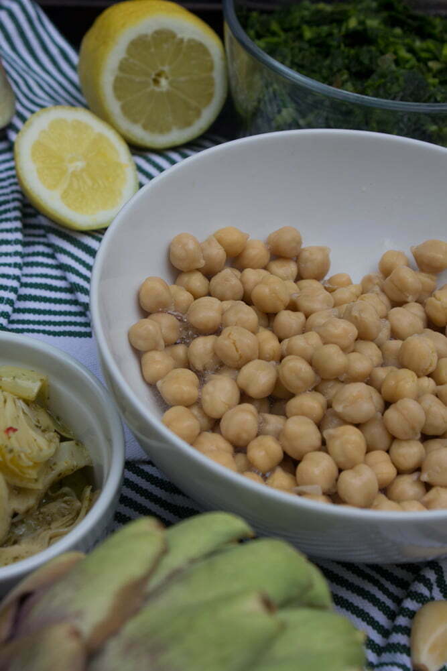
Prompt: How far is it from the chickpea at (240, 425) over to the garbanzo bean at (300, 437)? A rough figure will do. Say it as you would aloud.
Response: Two centimetres

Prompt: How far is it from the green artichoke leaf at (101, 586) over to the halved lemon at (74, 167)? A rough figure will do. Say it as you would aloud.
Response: Twenty-two centimetres

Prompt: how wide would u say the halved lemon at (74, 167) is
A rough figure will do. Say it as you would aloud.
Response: Five centimetres

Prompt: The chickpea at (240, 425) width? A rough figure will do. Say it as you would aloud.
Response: One centimetre

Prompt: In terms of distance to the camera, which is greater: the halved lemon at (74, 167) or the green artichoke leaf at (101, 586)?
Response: The halved lemon

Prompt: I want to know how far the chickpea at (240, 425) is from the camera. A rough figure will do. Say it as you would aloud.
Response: Thirty-three centimetres

